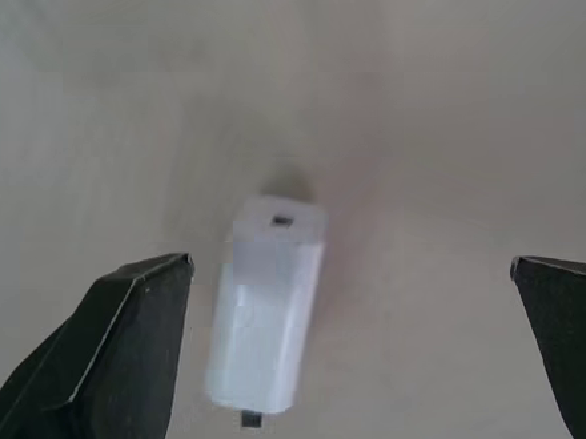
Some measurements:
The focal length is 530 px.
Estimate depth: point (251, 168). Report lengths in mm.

145

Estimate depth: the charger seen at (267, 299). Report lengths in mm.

129

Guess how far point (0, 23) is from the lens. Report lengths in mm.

137

